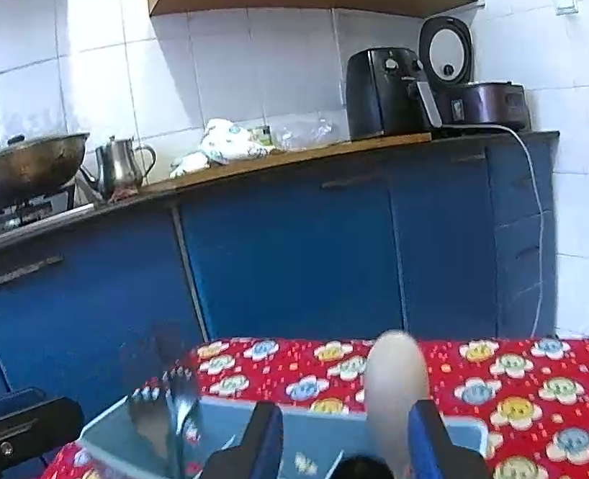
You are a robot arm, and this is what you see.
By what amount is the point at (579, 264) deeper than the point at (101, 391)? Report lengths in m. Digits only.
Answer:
0.613
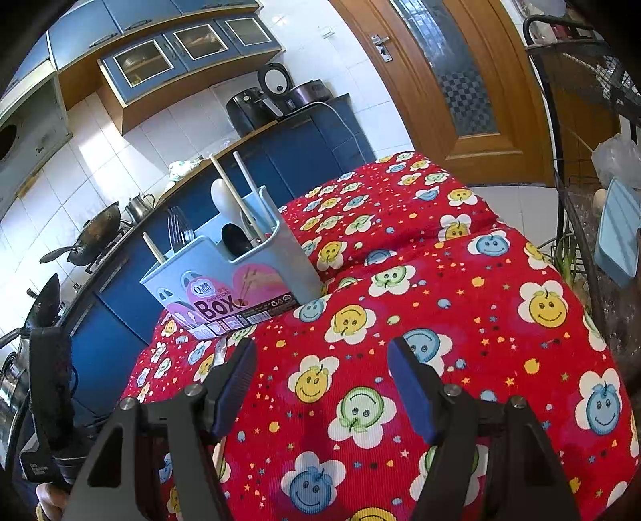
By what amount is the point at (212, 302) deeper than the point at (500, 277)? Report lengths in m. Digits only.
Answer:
0.102
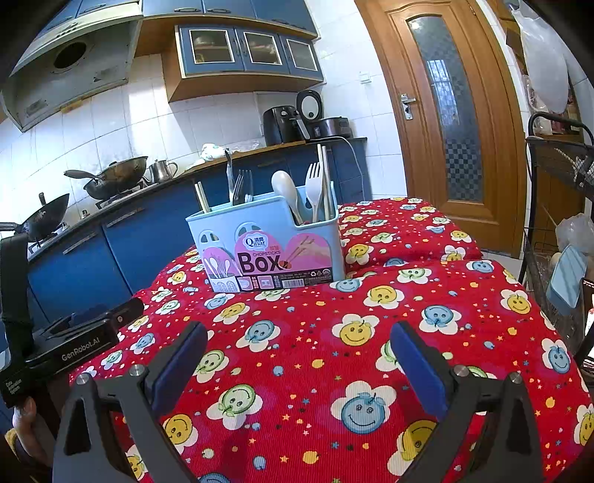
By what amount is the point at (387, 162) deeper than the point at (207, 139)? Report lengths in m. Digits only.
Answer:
0.226
